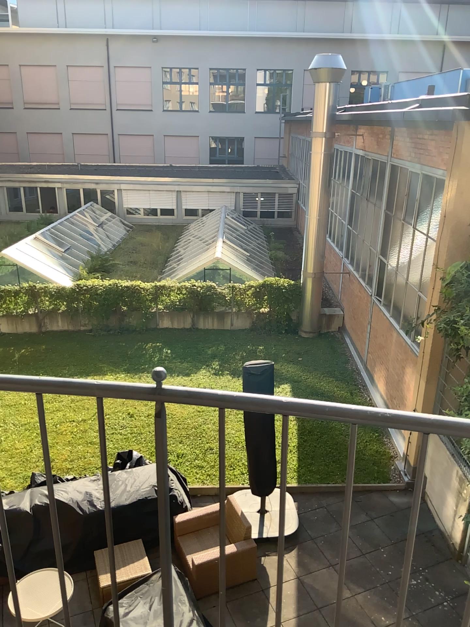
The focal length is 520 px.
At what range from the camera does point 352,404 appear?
161 cm

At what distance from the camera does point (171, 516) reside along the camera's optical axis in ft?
3.73

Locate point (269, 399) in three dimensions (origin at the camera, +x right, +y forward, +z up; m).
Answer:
(0.06, 0.99, -0.17)

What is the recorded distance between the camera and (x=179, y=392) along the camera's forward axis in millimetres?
1022

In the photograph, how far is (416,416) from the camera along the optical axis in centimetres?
93

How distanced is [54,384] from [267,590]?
64 centimetres

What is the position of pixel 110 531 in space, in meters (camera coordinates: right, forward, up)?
(-0.28, 1.15, -0.49)

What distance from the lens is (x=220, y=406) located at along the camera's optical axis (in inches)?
41.1

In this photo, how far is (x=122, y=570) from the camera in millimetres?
1176

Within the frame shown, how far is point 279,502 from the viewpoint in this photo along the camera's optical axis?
1.06 m

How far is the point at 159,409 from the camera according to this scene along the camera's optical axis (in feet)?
3.40

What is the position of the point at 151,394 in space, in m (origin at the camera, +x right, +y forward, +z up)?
(-0.17, 1.02, -0.16)

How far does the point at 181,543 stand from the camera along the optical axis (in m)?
1.15

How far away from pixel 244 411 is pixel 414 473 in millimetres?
344
